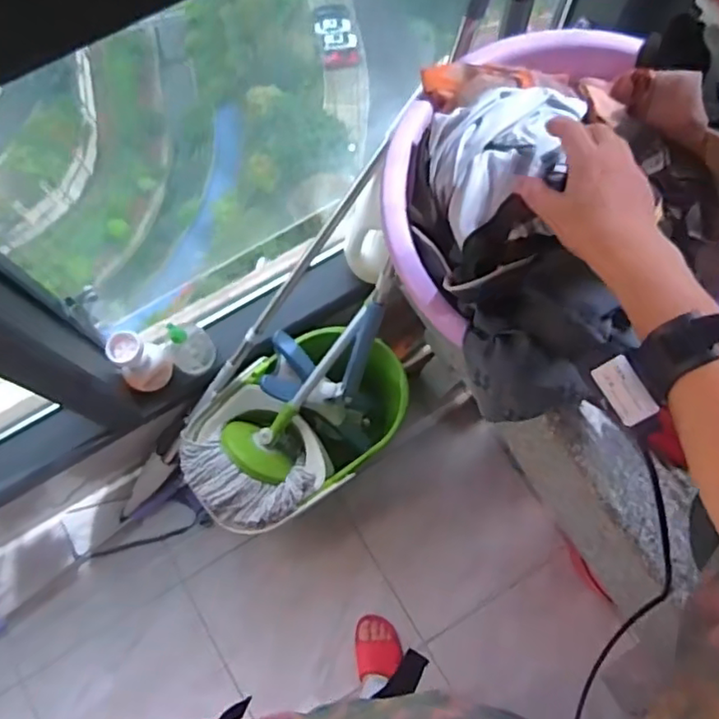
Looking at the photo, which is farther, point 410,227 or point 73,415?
point 73,415

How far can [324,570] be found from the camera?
1461 mm

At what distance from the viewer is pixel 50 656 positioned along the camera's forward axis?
1.400 m

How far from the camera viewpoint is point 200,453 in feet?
3.982

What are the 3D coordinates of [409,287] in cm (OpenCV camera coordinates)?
(4.8, -6.9, 59.4)

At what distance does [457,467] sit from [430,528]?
0.516 ft

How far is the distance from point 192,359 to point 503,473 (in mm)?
752

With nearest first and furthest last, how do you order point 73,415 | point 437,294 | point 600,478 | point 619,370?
point 619,370, point 437,294, point 600,478, point 73,415

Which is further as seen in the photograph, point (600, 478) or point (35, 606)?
point (35, 606)

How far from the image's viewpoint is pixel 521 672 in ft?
4.332

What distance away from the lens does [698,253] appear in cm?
60.9

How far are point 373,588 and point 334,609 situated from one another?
0.103 m

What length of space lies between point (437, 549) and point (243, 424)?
546 mm

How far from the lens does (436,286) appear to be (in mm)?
582

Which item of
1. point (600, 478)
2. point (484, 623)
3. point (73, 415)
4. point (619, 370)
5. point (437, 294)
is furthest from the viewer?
point (484, 623)

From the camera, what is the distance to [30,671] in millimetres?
1394

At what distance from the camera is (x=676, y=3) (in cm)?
88.8

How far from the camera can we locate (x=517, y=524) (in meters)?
1.407

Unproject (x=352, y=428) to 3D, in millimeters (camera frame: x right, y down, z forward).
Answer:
(-16, 159, 1427)

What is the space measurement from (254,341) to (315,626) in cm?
69.6

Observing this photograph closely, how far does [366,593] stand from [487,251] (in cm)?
109.3

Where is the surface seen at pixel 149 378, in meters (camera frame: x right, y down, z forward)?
(-0.412, 0.036, 1.208)

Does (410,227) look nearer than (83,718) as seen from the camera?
Yes
